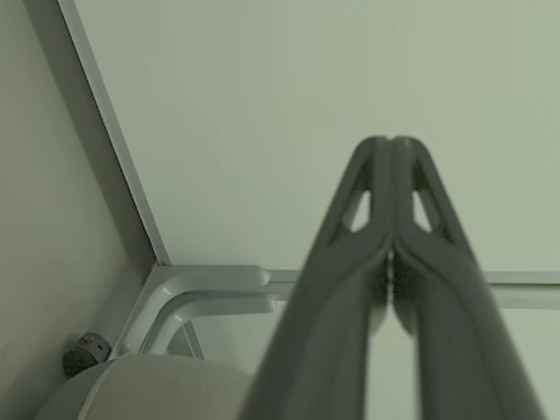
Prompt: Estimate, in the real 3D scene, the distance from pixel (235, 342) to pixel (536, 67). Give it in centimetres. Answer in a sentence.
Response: That's roughly 72.9 cm.

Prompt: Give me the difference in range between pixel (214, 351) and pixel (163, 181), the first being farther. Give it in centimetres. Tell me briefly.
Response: By about 26.2 cm.

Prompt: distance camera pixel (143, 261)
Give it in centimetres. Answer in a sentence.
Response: I'd say 108.3 cm.

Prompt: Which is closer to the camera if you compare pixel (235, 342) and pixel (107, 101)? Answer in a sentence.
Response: Pixel (107, 101) is in front.

